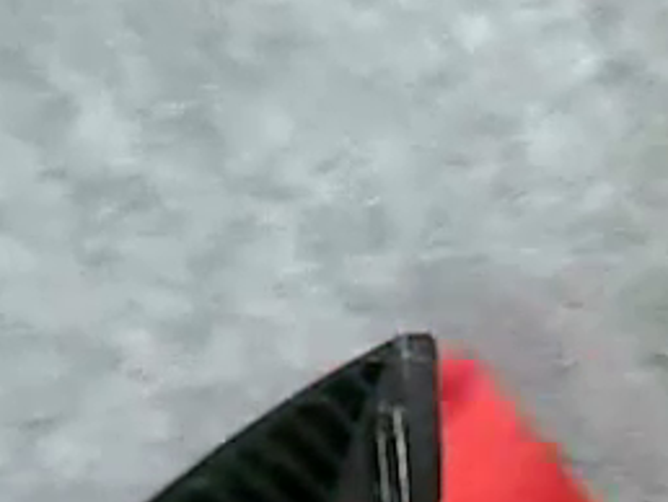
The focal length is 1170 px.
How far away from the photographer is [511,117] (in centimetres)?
16.4

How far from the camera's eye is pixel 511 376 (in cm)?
17.5

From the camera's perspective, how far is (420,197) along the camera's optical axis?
0.17 metres

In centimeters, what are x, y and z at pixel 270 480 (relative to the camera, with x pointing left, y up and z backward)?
(0.6, -2.1, -10.9)

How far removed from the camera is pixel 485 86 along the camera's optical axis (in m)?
0.16

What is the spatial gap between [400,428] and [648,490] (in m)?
0.08

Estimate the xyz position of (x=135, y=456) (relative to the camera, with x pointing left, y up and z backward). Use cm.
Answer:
(2.6, -2.8, -16.7)

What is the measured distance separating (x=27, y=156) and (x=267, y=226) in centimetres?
3.2

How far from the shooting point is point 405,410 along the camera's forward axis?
122mm

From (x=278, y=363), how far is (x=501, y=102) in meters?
0.05

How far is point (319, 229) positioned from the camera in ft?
0.54

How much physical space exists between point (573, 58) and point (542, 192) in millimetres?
20

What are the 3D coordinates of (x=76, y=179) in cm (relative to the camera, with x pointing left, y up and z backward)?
(3.3, 0.9, -15.8)

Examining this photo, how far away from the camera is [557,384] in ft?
0.58

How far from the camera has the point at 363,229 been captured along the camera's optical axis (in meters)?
0.17

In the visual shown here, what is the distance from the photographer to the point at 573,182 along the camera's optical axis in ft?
0.56
